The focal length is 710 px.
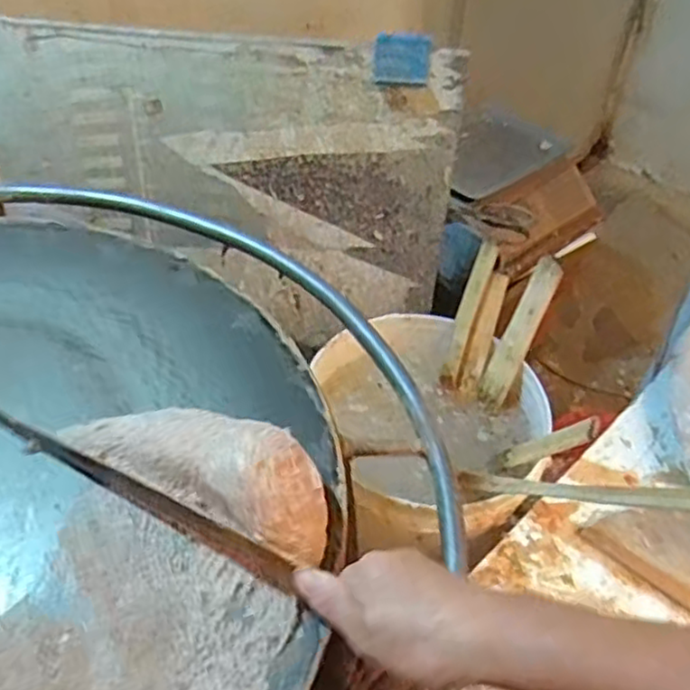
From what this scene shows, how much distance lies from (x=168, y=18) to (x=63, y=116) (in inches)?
12.08

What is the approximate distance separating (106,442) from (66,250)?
0.878 feet

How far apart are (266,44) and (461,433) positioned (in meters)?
0.521

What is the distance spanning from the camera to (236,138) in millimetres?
910

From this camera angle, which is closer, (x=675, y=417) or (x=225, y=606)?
(x=225, y=606)

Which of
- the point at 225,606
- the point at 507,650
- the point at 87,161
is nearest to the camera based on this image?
the point at 507,650

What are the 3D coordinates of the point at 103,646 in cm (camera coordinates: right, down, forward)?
(-14.6, 18.1, 42.5)

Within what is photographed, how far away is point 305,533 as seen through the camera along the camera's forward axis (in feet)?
1.482

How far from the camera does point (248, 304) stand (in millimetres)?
647

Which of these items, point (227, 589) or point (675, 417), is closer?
point (227, 589)

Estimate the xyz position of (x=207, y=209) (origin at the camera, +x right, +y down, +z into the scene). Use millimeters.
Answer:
(-188, -184, 964)

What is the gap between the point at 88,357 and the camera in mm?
587

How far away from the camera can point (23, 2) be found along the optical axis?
0.904 meters

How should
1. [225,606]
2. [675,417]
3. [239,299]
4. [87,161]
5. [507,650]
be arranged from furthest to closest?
[87,161] > [675,417] > [239,299] > [225,606] > [507,650]

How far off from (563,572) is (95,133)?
0.752 m

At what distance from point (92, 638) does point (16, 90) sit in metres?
0.699

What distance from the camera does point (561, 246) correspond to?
4.683 feet

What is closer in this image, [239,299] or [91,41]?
[239,299]

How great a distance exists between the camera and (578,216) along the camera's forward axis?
143.3 cm

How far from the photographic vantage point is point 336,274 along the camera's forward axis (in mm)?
1024

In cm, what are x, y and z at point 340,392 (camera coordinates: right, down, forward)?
(-0.5, 5.9, 87.2)

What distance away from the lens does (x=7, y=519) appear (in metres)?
0.479

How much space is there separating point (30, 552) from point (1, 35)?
645mm
